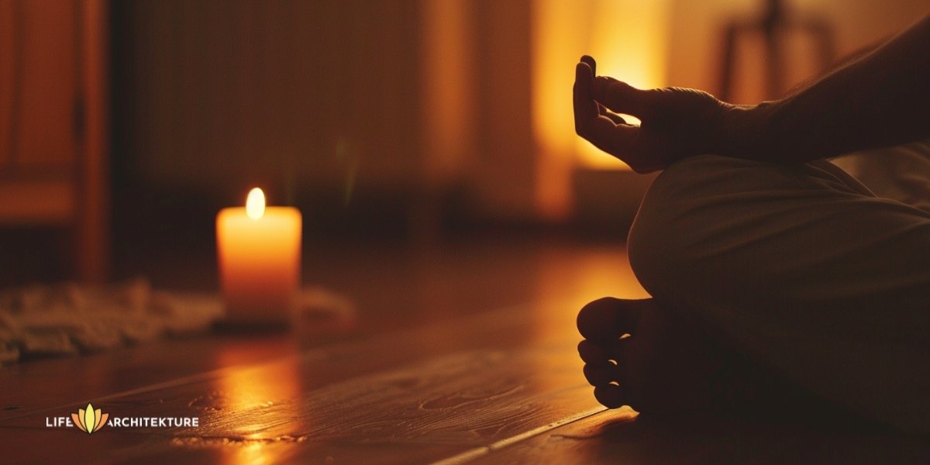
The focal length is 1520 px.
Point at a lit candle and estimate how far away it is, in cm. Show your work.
Location: (259, 261)
Edge pixels: (256, 187), (260, 325)
Size in the image = sqrt((260 - 256)**2 + (325 - 187)**2) = 138 px
Actual size ~ 11.5 cm
Distance = focal length * actual size / size in the image = 1520 * 11.5 / 138 = 126.7 cm
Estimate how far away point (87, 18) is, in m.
1.46
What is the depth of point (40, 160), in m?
1.43
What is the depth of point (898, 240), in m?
0.78
